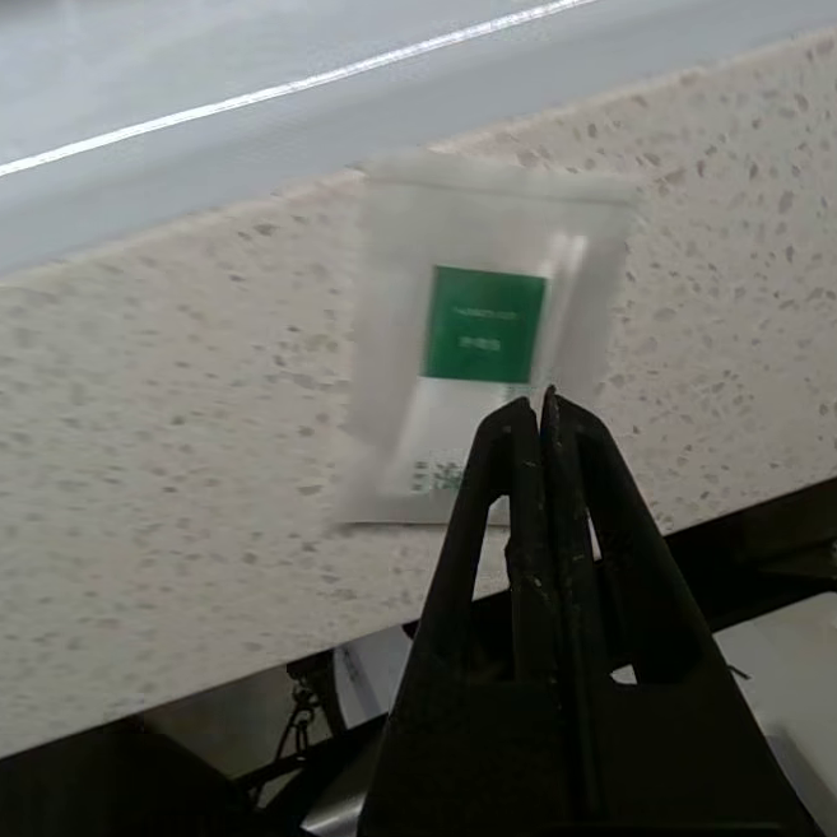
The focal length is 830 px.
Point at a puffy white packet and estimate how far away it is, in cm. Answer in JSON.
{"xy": [478, 227], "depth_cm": 20.5}
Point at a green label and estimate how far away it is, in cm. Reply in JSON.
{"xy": [484, 301], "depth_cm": 21.1}
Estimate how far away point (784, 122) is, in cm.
21.3
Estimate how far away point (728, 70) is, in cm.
20.6
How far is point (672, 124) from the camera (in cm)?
20.7
